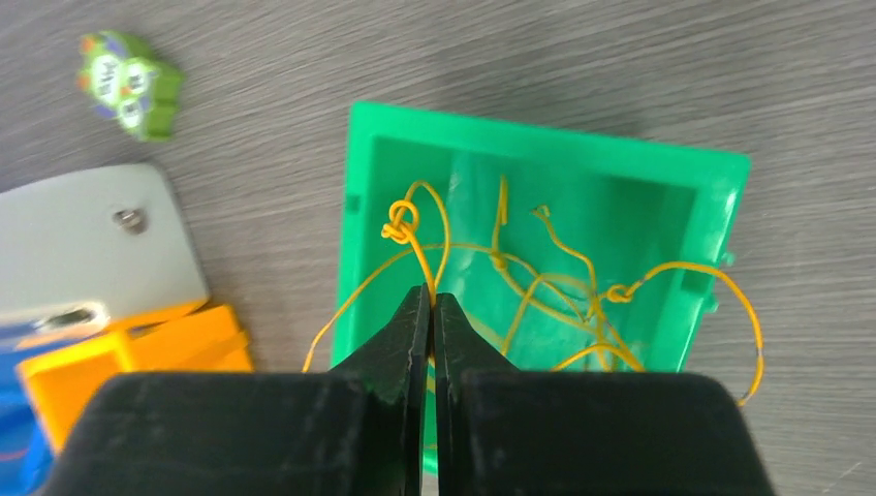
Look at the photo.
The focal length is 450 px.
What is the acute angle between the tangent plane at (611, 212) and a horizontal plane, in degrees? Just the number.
1
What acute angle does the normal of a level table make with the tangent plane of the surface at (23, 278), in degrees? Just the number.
9
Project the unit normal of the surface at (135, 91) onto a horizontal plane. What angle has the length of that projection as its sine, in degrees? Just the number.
5
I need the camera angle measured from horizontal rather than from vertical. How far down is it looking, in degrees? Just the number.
64
